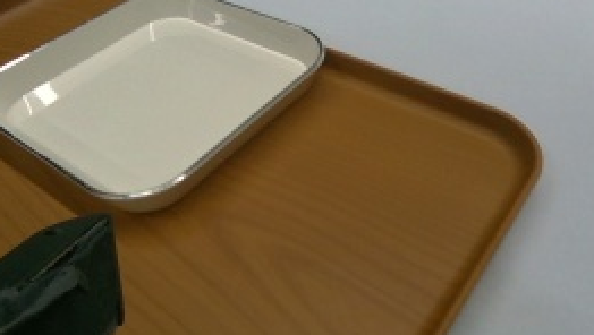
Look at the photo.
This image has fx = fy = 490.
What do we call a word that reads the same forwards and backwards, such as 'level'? It is called a palindrome.
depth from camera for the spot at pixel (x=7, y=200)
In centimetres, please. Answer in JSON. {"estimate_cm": 24.1}
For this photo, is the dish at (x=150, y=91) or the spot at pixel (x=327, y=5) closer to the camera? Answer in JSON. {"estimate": "dish at (x=150, y=91)"}
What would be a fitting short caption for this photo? White dish on a wooden tray
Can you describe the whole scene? A shallow, cream-white rectangular dish with a shiny rim sits on a brown wood-grain tray with rounded corners. The tray rests on a plain pale grey surface. A dark piece, probably part of the gripper, pokes in at the lower left.
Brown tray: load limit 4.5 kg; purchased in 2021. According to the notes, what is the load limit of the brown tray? 4.5 kg
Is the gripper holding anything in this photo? No, it doesn't appear to be holding anything in view.
